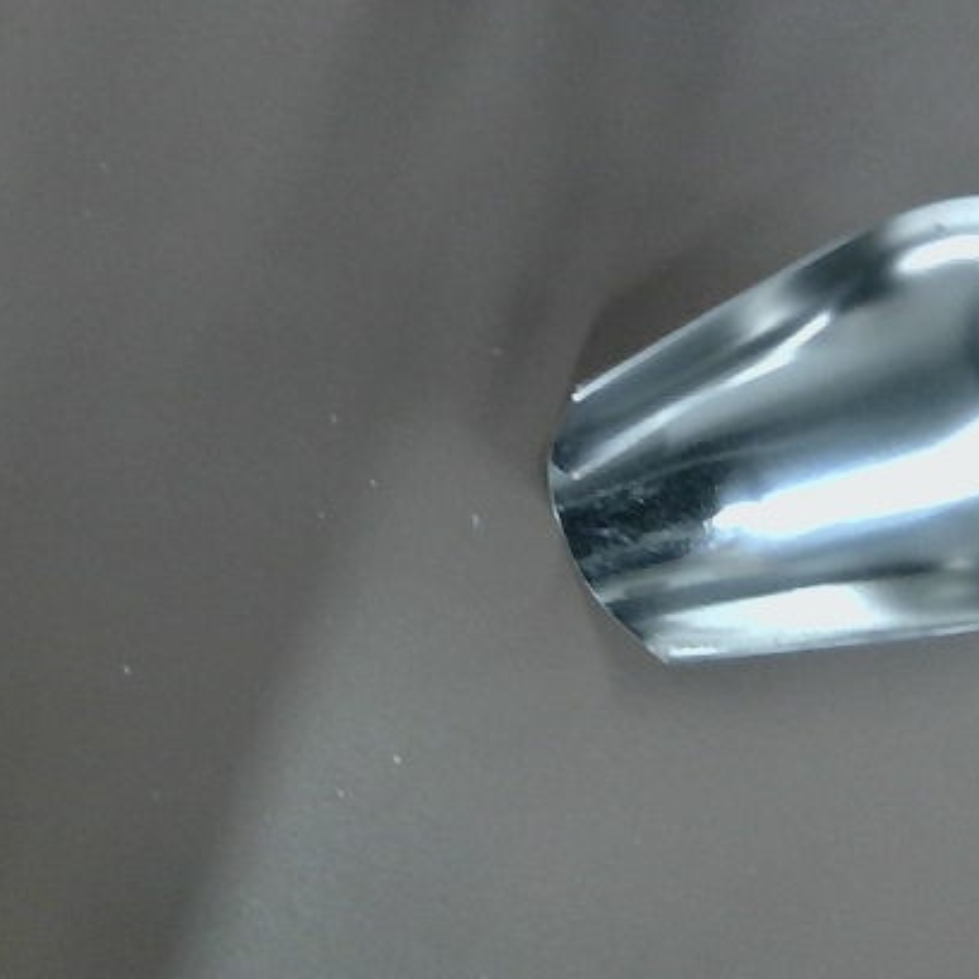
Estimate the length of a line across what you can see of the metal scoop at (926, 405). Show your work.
Actual size ≈ 9.5 cm
Opposite edges: (896, 219), (964, 629)
Apparent size = √((964 − 896)² + (629 − 219)²) = 416 px
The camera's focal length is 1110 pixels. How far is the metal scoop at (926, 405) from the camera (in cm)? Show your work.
Distance from the camera = focal length × actual size ÷ apparent size = 1110 × 9.5 ÷ 416 = 25.3 cm
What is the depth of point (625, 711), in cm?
27.9
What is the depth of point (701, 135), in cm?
27.7
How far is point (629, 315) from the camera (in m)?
0.277
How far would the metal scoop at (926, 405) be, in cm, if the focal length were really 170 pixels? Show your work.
Distance from the camera = focal length × actual size ÷ apparent size = 170 × 9.5 ÷ 416 = 3.9 cm
